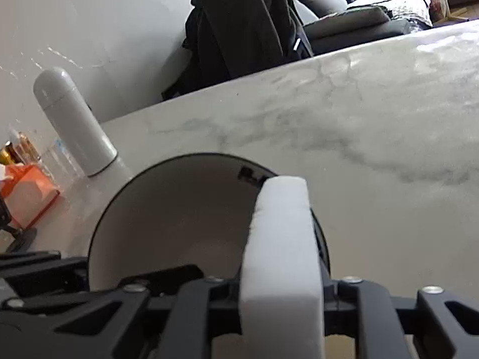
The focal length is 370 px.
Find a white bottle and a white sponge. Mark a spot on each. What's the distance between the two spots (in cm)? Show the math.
White bottle: pixel (61, 100), depth ≈ 47.5 cm
White sponge: pixel (279, 282), depth ≈ 8.0 cm
Difference across the image ≈ 35.8 cm
Depth difference = 47.5 - 8.0 = 39.5 cm
Distance = √(difference across the image² + depth difference²) = √(35.8² + 39.5²) = 53.3 cm
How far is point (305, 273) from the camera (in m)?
0.083
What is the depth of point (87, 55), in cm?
99.6
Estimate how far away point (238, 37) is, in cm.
105.4
